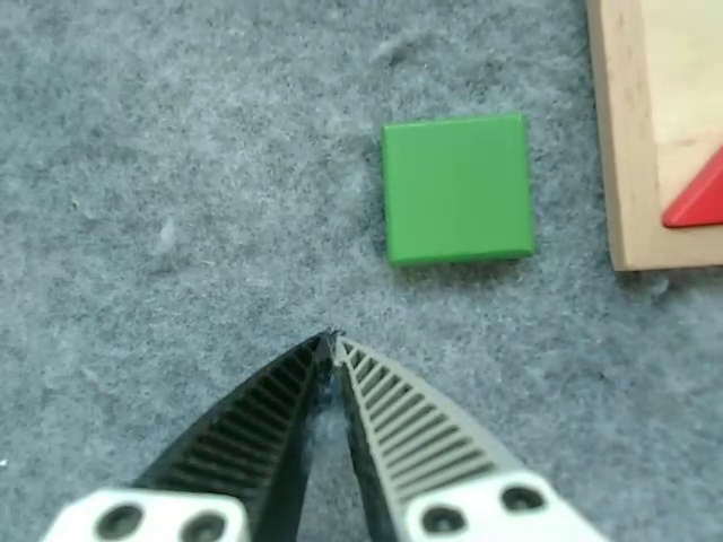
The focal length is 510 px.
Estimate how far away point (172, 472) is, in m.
0.083
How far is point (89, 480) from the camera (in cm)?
13.8
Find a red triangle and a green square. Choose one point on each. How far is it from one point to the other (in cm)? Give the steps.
Red triangle: pixel (698, 206), depth ≈ 11.6 cm
Green square: pixel (458, 198), depth ≈ 12.2 cm
Offset in the image plane ≈ 5.4 cm
Depth offset = 12.2 − 11.6 = 0.6 cm
Distance = √(offset in the image plane² + depth offset²) = √(5.4² + 0.6²) = 5.4 cm
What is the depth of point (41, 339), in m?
0.142
